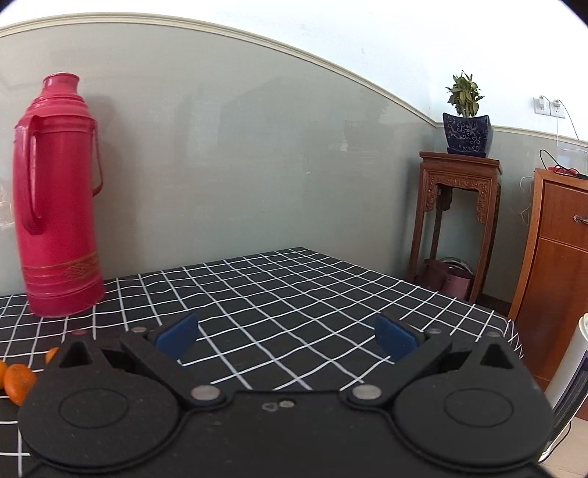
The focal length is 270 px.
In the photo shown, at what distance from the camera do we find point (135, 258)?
0.475 m

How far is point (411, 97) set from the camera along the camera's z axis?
3.191 ft

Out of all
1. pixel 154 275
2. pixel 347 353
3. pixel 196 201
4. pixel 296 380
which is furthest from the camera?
pixel 196 201

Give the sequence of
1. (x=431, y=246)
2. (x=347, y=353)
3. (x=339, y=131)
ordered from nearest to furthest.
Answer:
(x=347, y=353) → (x=339, y=131) → (x=431, y=246)

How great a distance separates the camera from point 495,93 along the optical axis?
901mm

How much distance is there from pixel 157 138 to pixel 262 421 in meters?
0.536

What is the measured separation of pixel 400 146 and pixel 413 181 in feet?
0.596

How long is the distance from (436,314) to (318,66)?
2.271ft

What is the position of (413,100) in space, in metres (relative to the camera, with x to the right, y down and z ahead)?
(0.559, -0.661, 0.986)

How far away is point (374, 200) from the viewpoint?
909 mm

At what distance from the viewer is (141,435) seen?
0.124ft

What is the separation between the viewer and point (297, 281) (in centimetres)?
48.5

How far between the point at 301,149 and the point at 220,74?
28.3 cm

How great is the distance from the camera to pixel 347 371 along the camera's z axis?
252 millimetres

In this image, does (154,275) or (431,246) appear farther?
(431,246)

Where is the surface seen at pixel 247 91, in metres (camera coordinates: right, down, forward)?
(-0.090, -0.359, 0.543)

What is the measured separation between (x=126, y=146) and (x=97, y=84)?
0.485 ft

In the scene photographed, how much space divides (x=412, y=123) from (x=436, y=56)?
63.6 centimetres

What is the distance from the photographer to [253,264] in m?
0.567

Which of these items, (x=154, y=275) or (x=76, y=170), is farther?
(x=154, y=275)

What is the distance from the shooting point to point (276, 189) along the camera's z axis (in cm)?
65.1

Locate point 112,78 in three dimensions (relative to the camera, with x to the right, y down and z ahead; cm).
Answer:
(-33.0, -32.3, 36.1)
